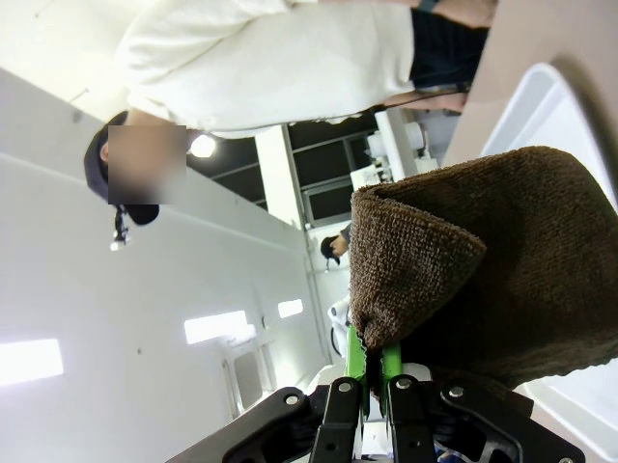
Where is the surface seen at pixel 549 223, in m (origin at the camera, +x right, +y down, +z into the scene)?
(0.093, -0.007, 0.110)

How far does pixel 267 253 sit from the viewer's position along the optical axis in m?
4.323

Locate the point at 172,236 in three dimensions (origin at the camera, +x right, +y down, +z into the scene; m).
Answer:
(-1.033, -0.042, 2.643)

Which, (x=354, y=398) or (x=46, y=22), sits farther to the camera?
(x=46, y=22)

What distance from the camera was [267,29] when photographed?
0.514m

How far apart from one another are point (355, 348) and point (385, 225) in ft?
0.142

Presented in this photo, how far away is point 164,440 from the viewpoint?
1902 mm

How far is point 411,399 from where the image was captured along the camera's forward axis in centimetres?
8.8

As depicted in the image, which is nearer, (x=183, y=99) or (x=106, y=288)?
(x=183, y=99)

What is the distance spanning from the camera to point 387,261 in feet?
0.356

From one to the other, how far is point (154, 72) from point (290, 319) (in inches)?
163.16

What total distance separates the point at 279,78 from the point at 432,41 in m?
0.288

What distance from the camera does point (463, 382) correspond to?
0.091 m

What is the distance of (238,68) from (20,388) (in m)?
1.618

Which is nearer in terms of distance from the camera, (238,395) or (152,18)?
(152,18)

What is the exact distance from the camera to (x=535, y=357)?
116 millimetres

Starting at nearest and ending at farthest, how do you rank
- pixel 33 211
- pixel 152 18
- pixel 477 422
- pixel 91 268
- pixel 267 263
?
pixel 477 422
pixel 152 18
pixel 33 211
pixel 91 268
pixel 267 263

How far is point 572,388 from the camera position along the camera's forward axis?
29.7cm

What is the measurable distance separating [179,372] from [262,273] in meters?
1.880

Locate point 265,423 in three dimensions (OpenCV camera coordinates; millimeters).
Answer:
(-10, 48, 84)

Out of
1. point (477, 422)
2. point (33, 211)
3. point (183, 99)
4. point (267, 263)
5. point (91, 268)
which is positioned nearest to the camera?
point (477, 422)

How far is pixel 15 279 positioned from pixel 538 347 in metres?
1.880

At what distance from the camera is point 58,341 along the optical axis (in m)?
1.436
